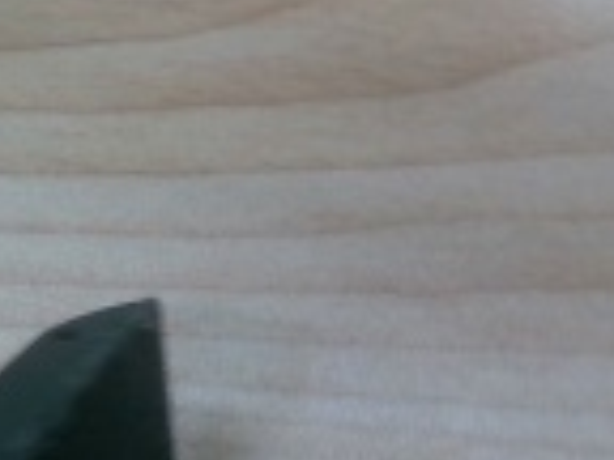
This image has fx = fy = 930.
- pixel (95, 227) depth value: 14 cm.
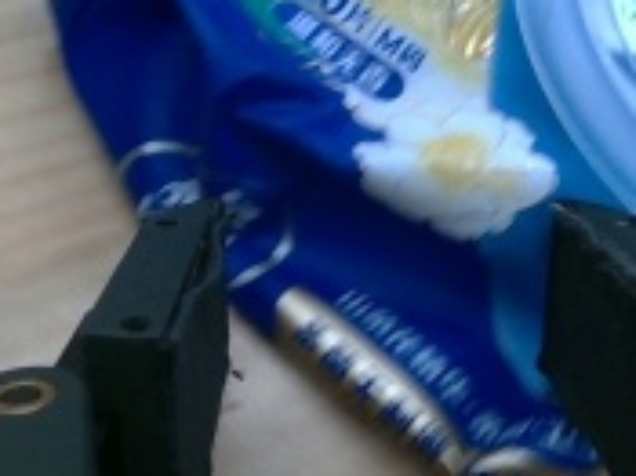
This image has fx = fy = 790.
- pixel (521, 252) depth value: 10 cm.
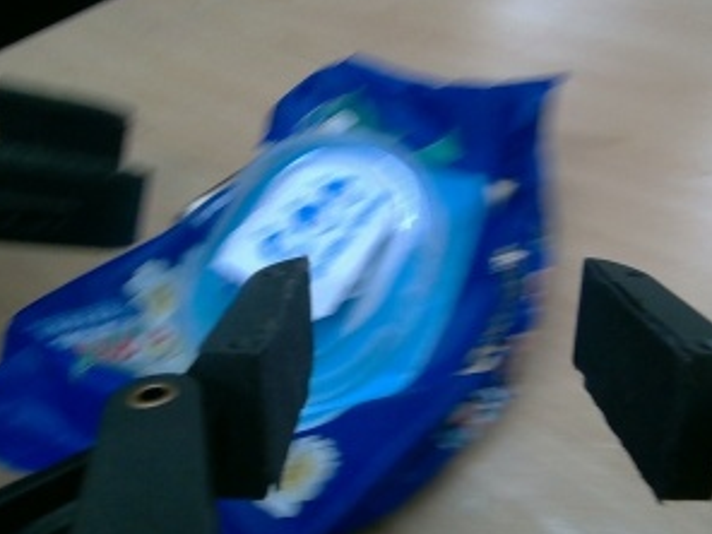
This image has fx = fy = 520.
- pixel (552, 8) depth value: 32 cm.
